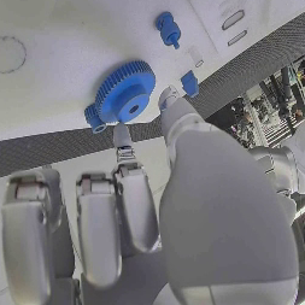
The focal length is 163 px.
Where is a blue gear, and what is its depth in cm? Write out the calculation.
Pixel: (126, 94)
Opposite edges: (101, 117), (150, 69)
Span in the image = √((150 - 101)² + (117 - 69)²) = 69 px
Physical span ≈ 5.6 cm
Distance from the camera = focal length · physical span / span in the image = 163 · 5.6 / 69 = 13.2 cm
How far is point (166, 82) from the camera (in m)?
0.19
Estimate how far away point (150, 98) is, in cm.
21.4
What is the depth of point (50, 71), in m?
0.09
